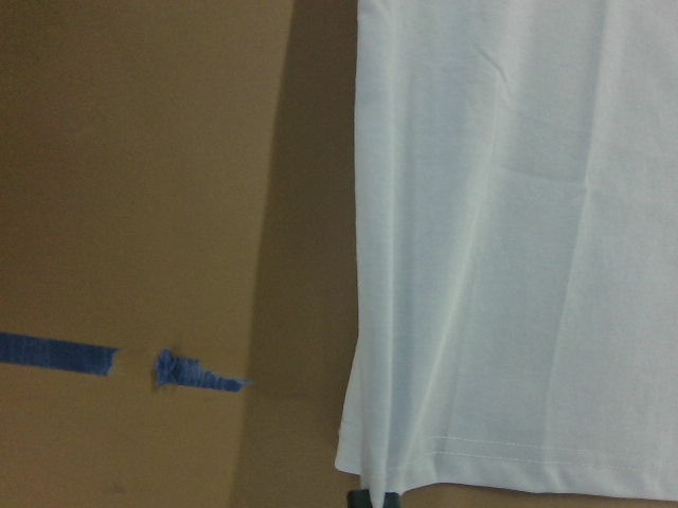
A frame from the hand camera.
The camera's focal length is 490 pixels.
**Question:** What's the distance from my viewpoint to point (x=628, y=127)? (Unit: mm) Roughly is fine.
**Answer:** About 240 mm from the camera.

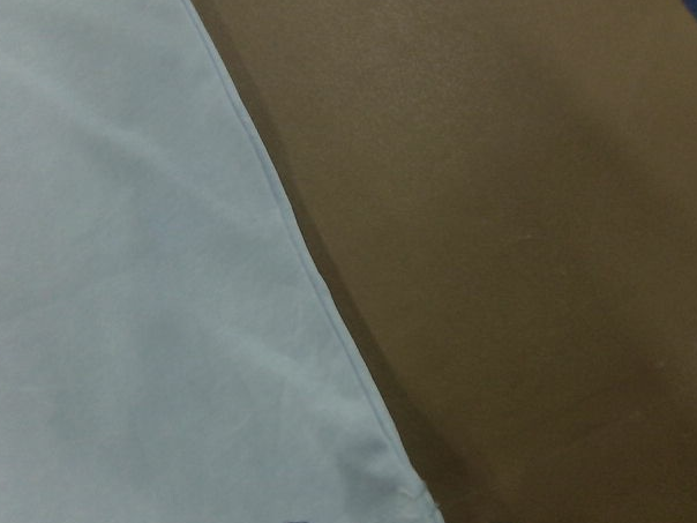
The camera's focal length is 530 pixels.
**Question:** What's the distance from my viewpoint to point (x=190, y=80)? (Unit: mm) Roughly is fine.
**Answer:** About 212 mm from the camera.

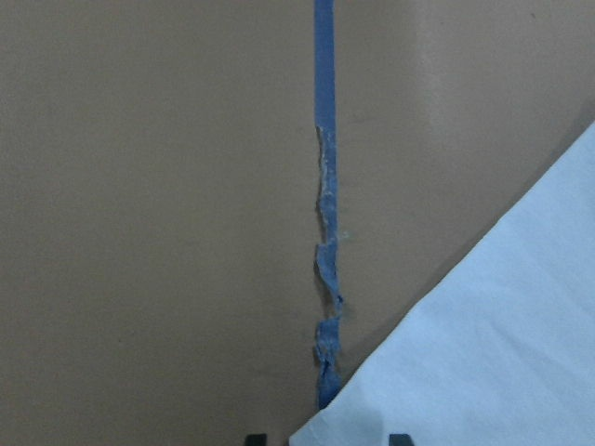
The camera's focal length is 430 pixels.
**Question:** What's the distance from my viewpoint to point (x=510, y=327)? (Unit: mm) Roughly is fine.
**Answer:** About 190 mm from the camera.

